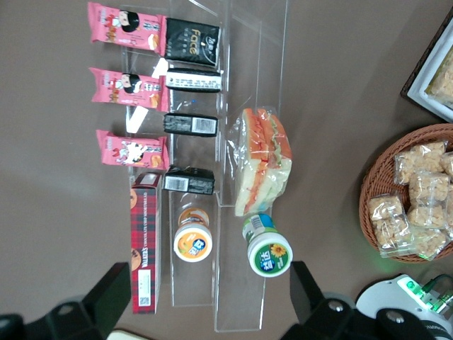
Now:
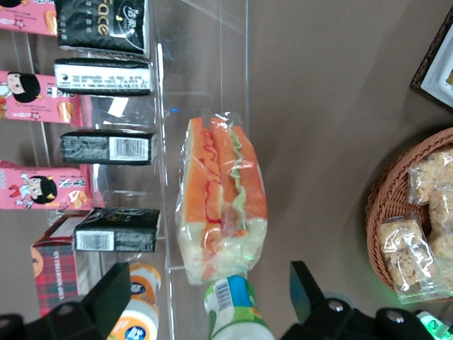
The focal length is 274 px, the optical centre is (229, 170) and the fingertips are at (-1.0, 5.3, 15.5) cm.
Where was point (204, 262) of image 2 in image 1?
[252, 191]
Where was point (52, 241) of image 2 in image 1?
[142, 186]
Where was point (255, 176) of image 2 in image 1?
[285, 141]
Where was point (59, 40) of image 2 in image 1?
[164, 55]
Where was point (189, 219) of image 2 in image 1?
[252, 157]
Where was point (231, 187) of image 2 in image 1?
[272, 146]
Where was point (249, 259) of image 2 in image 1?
[279, 189]
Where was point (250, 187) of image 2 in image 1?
[283, 146]
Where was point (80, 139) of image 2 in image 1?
[175, 117]
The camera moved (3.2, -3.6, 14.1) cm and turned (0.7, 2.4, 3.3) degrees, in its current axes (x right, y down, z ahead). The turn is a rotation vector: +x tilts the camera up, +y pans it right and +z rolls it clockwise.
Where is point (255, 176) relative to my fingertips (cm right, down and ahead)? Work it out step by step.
Same point in image 1: (285, 141)
Lens distortion: small
Without the rotation = (285, 141) rotated by (-0.7, -2.4, -3.3) degrees = (271, 142)
Disparity in y = 142 - 176 = -34 px
Pixels from centre = 142 - 170 = -28 px
Depth = (focal length · move down - pixels from centre · move ahead) / disparity = (274 · (-3.6) - (-28) · 14.1) / (-34) = (-986.4 - (-394.8)) / (-34) = -591.6 / (-34) = 17.4 cm
Right of the camera = (x - centre x) · depth / focal length = (255 - 229) · 17.4 / 274 = 1.7 cm
Down from the camera = (y - centre y) · depth / focal length = (176 - 170) · 17.4 / 274 = 0.4 cm
From the fingertips = (right, down, depth) - fingertips = (1.7, 0.4, 17.4) - (-1.0, 5.3, 15.5) = (2.7, -4.9, 1.9) cm
Would closing now pinch that exact spot? no
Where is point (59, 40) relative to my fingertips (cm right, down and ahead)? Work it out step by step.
Same point in image 1: (164, 55)
Lens distortion: small
Without the rotation = (164, 55) rotated by (-0.7, -2.4, -3.3) degrees = (146, 62)
Disparity in x = 146 - 59 = 87 px
Pixels from centre = 146 - 229 = -83 px
Depth = (focal length · move right - pixels from centre · move ahead) / disparity = (274 · 3.2 - (-83) · 14.1) / 87 = (876.8 - (-1170.3)) / 87 = 2047.1 / 87 = 23.5 cm
Right of the camera ≈ -14.8 cm
Down from the camera ≈ -11.3 cm
From the fingertips = (right, down, depth) - fingertips = (-14.8, -11.3, 23.5) - (-1.0, 5.3, 15.5) = (-13.8, -16.6, 8.0) cm
Would closing now pinch that exact spot? no
